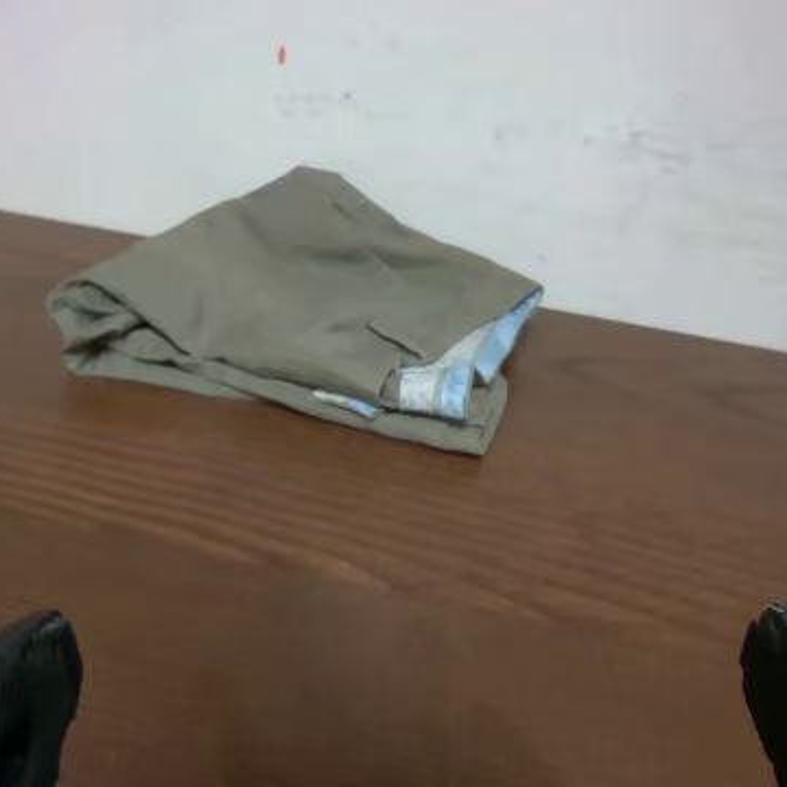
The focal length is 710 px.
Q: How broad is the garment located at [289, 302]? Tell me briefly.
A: Approximately 262 mm.
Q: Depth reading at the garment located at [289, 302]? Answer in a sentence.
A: It's roughly 483 mm from the lens.
